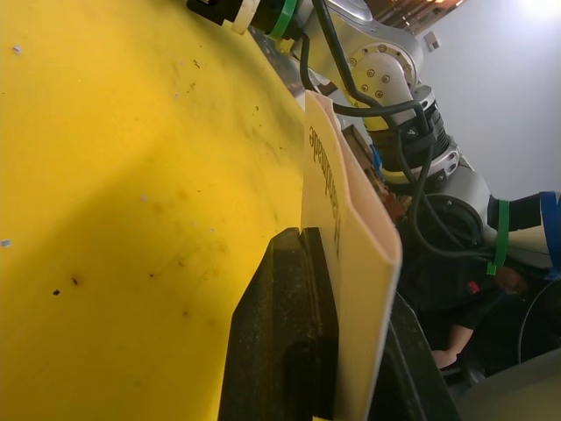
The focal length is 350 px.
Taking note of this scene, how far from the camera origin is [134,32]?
0.192m

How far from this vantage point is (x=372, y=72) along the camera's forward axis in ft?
0.897

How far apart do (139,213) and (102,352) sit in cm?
5.4

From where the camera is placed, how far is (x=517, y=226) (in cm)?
30.6

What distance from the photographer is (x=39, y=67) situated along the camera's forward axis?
0.129 metres

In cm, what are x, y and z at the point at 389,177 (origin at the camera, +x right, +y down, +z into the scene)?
(10.4, -3.0, 33.2)

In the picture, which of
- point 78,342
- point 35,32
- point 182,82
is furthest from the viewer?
point 182,82

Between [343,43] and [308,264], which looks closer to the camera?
[308,264]

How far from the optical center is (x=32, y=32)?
0.133 m

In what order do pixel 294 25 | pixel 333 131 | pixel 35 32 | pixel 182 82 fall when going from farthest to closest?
pixel 294 25 → pixel 182 82 → pixel 35 32 → pixel 333 131

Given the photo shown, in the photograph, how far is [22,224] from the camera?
9.7cm

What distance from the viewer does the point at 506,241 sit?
307 millimetres

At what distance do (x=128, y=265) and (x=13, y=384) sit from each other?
46 mm

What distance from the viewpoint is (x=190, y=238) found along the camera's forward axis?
0.152 metres

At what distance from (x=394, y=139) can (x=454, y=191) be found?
0.247ft

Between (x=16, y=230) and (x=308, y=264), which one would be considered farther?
(x=16, y=230)

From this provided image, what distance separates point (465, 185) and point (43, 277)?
0.328m

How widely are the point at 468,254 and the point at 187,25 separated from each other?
0.308 m

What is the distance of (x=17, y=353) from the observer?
8.2cm

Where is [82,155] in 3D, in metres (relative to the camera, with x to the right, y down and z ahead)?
(-0.073, -0.020, 0.127)

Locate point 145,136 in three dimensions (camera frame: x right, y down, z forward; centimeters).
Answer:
(-6.3, -3.4, 16.0)

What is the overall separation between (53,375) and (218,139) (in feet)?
0.501

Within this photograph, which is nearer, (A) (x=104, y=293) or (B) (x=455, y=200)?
(A) (x=104, y=293)
